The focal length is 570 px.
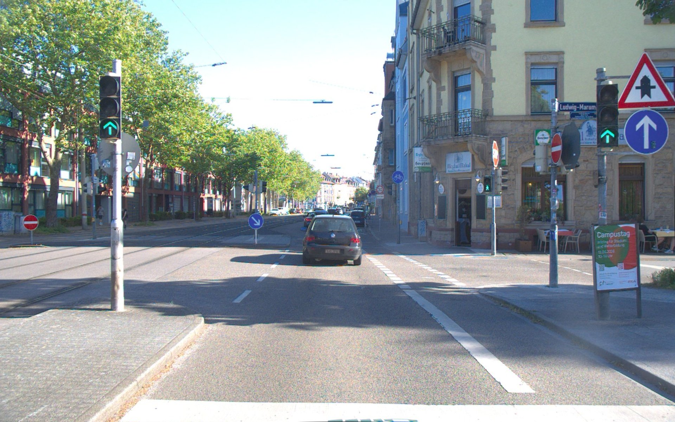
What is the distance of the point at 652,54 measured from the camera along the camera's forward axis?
7.79m

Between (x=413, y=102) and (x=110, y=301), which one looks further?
(x=413, y=102)

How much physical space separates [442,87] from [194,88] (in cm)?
3662

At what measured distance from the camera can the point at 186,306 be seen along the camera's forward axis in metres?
8.44

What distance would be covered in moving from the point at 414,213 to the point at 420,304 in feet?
82.2

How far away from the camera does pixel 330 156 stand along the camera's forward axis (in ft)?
230

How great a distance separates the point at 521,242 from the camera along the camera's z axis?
2173 cm

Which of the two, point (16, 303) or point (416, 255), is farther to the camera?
point (416, 255)

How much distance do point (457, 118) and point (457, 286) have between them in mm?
13542

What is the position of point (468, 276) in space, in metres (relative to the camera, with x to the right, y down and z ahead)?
(3.09, 1.62, 13.94)

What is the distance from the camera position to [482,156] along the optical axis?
22581 mm

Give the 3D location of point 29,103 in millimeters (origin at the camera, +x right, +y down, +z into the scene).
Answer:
(-20158, -6369, 36490)

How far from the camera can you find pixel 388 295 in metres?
10.6

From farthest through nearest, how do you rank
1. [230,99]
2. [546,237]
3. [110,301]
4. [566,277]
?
[230,99] → [546,237] → [566,277] → [110,301]

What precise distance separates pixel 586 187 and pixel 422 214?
10074 mm

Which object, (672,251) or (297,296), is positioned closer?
(297,296)

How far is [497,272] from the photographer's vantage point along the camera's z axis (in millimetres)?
15019

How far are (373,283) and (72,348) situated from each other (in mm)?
7540

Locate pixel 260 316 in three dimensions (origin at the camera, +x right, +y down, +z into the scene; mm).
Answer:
(-1179, 1493, 8144)

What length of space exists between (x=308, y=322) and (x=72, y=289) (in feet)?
17.8

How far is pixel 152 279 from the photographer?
12.1 m

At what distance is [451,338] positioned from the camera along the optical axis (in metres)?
7.04

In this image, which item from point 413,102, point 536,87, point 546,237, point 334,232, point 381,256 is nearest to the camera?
point 334,232
